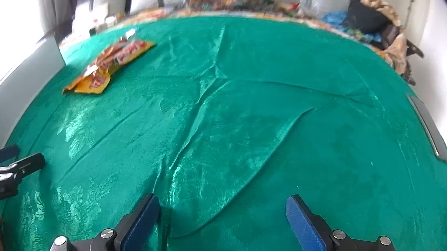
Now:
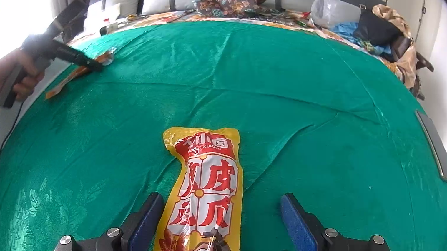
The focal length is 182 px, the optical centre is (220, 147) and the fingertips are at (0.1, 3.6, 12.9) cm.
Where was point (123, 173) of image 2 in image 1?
[136, 163]
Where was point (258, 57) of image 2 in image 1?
[254, 47]
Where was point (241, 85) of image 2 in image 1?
[243, 74]
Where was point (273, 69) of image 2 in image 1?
[269, 58]
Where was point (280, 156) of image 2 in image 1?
[288, 137]
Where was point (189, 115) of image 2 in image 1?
[196, 104]
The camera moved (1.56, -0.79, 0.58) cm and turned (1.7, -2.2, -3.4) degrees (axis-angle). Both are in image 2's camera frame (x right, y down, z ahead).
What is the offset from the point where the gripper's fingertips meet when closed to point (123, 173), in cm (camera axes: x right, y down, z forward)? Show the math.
Same point in image 1: (136, 163)
Lens distortion: too large to triangulate
Depth ≈ 13.1 cm
Right of the camera ≈ -7.8 cm
Down from the camera ≈ 2.1 cm
From the fingertips = (right, down, depth) - fingertips = (-7.8, 2.1, 13.1) - (0.1, 3.6, 12.9) = (-7.9, -1.5, 0.2) cm
Would closing now pinch that exact spot? no
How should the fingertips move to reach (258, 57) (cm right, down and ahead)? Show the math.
Same point in image 1: (254, 47)
Lens distortion: too large to triangulate
Depth ≈ 25.5 cm
Right of the camera ≈ 6.1 cm
Down from the camera ≈ -14.1 cm
From the fingertips = (right, down, depth) - fingertips = (6.1, -14.1, 25.5) - (0.1, 3.6, 12.9) = (6.0, -17.7, 12.6) cm
Would closing now pinch that exact spot? no
